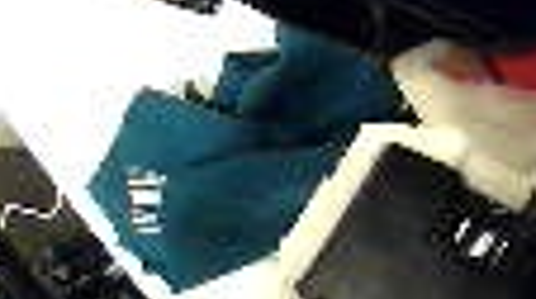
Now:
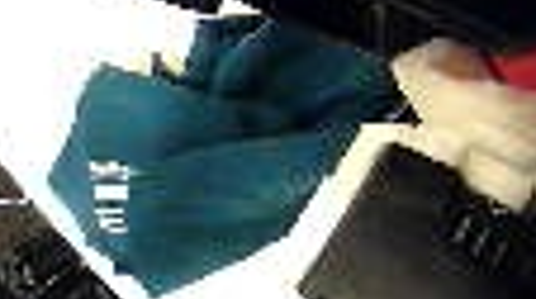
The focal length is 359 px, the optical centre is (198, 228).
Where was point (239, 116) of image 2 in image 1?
[263, 132]
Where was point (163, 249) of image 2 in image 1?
[190, 249]
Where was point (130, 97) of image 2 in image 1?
[166, 117]
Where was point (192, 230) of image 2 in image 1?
[217, 230]
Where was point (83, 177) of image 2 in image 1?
[119, 186]
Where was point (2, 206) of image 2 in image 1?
[32, 213]
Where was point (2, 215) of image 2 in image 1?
[31, 222]
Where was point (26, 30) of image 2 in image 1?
[73, 52]
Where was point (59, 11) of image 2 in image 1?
[104, 37]
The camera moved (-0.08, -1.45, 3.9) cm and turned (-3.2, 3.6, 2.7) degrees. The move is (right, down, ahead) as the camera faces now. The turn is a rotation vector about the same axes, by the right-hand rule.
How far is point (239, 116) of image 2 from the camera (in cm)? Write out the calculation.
Same point in image 1: (263, 132)
Lens distortion: small
Without the rotation = (263, 132) rotated by (3.2, -3.6, -2.7) degrees = (236, 109)
Disparity in y = 109 - 116 = -7 px, too small to triangulate
Depth by eye ≈ 21.4 cm
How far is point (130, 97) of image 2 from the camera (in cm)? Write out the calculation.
Same point in image 1: (166, 117)
Lens distortion: too large to triangulate
Depth by eye ≈ 23.0 cm
